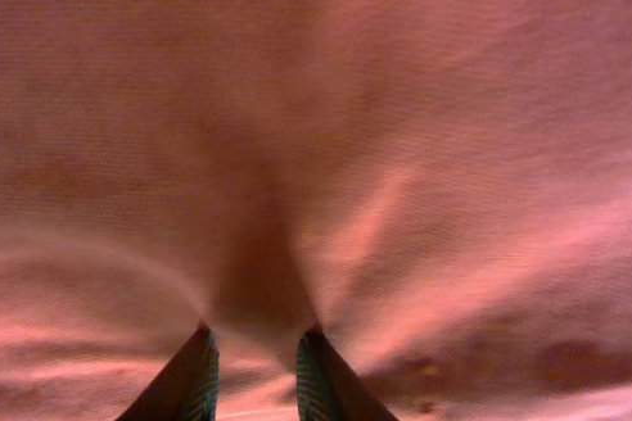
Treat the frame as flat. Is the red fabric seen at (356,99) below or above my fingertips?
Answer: above
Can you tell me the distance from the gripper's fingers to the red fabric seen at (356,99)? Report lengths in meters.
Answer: around 0.06 m
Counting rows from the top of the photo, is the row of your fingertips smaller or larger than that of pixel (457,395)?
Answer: smaller
